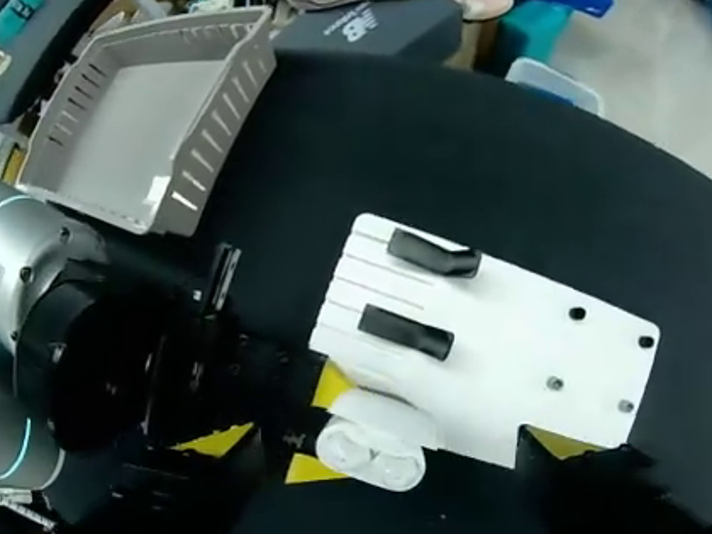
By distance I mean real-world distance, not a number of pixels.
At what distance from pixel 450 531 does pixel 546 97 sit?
43.3 cm

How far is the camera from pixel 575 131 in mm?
290

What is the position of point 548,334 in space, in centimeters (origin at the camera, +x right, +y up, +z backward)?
(15.5, -5.3, -25.6)

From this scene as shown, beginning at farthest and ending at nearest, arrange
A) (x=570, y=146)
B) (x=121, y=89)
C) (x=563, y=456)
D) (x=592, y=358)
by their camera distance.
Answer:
(x=121, y=89) > (x=570, y=146) > (x=592, y=358) > (x=563, y=456)

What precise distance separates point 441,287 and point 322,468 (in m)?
0.17

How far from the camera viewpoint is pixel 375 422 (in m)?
0.14

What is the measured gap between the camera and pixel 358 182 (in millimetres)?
313

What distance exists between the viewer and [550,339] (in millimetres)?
255

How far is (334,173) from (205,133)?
12.6cm

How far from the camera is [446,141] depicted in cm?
30.7

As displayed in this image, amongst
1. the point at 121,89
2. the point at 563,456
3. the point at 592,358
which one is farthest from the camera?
the point at 121,89

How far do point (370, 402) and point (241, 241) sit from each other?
0.741 ft

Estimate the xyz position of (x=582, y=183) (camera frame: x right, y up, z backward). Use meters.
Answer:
(0.208, 0.083, -0.280)

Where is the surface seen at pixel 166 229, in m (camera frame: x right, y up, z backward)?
(-0.167, 0.036, -0.284)

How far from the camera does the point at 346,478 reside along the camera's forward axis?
268 millimetres

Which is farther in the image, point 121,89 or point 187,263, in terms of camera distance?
point 121,89

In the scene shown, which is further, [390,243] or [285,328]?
[285,328]

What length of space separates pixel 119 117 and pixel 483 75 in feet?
1.54

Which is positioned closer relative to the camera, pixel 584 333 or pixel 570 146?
pixel 584 333

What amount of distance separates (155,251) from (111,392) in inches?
10.12

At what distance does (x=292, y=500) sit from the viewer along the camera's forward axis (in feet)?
0.89

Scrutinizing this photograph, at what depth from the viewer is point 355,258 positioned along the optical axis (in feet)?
0.96

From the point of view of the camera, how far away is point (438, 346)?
236 millimetres
